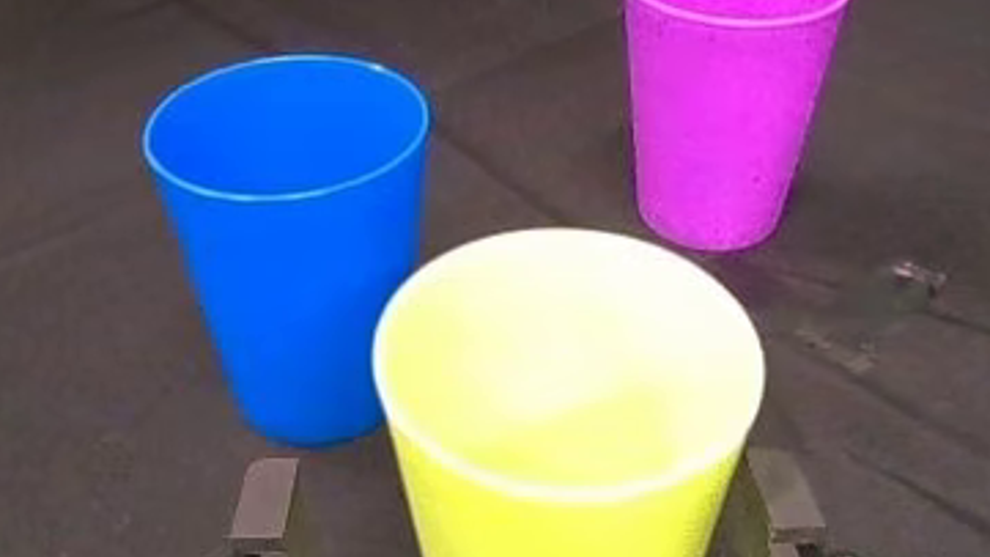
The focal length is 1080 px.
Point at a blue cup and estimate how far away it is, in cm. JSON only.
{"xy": [286, 157], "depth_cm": 28.0}
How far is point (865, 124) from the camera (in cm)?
38.9
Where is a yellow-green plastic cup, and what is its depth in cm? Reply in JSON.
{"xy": [566, 374], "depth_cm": 20.8}
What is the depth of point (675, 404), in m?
0.198
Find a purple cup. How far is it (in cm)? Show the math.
Position in the image: (719, 155)
Opposite edges: (632, 93), (818, 93)
Apparent span = 818 - 632 = 186 px
Physical span ≈ 5.1 cm
Distance from the camera = focal length · physical span / apparent span = 1080 · 5.1 / 186 = 29.6 cm
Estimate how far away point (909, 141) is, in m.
0.379
